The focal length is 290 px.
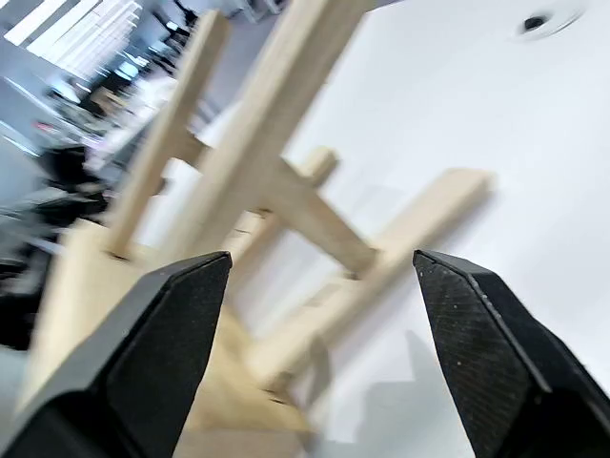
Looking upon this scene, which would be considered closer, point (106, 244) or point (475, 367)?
point (475, 367)

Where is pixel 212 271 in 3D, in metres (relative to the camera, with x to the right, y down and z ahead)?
(-0.033, 0.009, 0.092)

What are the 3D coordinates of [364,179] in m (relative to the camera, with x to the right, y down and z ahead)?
(0.051, -0.067, 0.310)

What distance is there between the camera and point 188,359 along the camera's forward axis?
0.242ft

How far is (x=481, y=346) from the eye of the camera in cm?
6.3

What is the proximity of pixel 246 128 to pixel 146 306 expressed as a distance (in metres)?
0.09

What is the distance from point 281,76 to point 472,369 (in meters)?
0.12

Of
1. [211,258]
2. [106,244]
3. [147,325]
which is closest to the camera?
[147,325]

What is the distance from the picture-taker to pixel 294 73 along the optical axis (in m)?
0.12

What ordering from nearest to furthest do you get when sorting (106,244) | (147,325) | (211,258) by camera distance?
(147,325) < (211,258) < (106,244)

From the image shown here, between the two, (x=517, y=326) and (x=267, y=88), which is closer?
(x=517, y=326)

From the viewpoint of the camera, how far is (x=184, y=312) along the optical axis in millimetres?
72

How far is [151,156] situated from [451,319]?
0.25 metres

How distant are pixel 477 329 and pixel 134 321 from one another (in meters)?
0.07

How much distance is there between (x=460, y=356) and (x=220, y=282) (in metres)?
0.07

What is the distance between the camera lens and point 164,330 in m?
0.06

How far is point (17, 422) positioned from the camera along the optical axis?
0.04 m

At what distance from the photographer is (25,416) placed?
1.59 inches

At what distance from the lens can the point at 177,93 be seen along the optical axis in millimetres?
222

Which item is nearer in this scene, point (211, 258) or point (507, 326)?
point (507, 326)

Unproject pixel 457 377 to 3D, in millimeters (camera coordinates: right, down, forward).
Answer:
(36, 34, 74)

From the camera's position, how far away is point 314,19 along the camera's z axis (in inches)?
4.36
